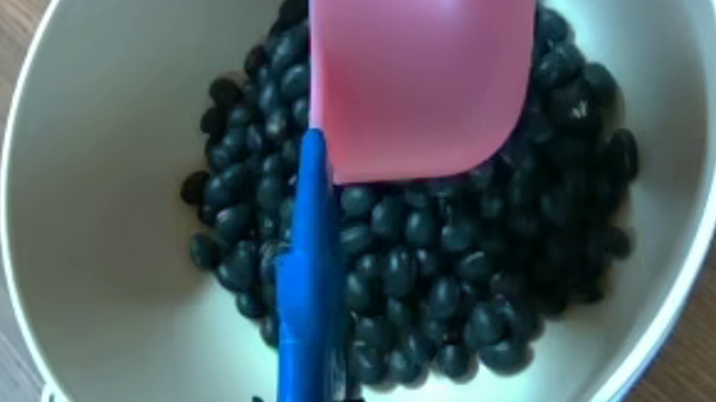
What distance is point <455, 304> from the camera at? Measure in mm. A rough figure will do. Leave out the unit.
201
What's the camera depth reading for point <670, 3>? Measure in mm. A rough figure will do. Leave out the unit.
162
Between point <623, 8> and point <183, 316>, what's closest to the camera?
point <623, 8>
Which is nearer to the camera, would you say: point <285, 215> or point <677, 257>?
point <677, 257>
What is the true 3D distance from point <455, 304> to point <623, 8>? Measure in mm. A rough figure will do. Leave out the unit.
81
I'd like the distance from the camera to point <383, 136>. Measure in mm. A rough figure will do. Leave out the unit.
134
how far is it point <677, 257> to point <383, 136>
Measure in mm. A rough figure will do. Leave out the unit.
57
